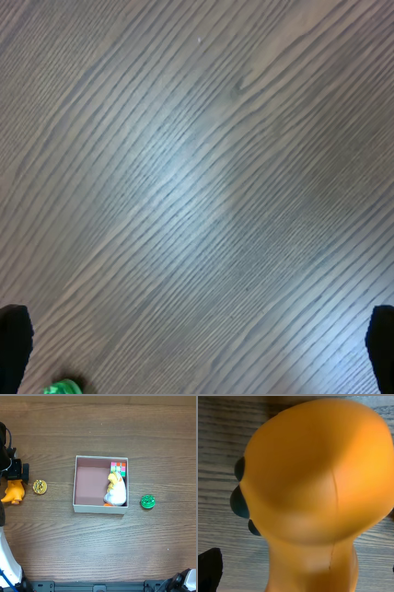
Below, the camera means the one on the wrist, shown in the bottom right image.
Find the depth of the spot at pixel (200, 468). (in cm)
12.1 centimeters
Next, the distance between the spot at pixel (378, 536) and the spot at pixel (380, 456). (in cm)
10.7 centimeters
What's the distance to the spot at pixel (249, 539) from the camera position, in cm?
15.9 centimeters
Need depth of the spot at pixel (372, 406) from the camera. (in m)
0.092 meters
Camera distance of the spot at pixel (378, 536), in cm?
14.8 centimeters
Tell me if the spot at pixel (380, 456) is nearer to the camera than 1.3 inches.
no
